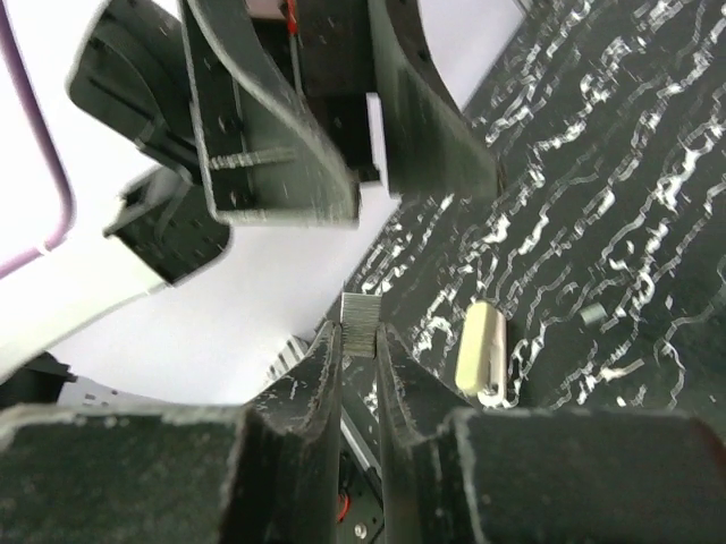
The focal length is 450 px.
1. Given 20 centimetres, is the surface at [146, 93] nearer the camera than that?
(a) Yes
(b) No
(b)
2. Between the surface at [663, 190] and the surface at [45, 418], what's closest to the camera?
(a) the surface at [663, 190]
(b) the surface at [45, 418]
(b)
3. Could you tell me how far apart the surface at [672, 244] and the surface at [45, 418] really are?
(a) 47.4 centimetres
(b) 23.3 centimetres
(a)
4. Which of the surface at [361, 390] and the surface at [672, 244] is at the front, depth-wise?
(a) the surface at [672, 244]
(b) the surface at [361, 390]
(a)
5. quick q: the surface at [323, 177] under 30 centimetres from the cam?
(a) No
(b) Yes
(b)
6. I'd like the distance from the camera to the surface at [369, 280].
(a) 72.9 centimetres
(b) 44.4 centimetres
(a)
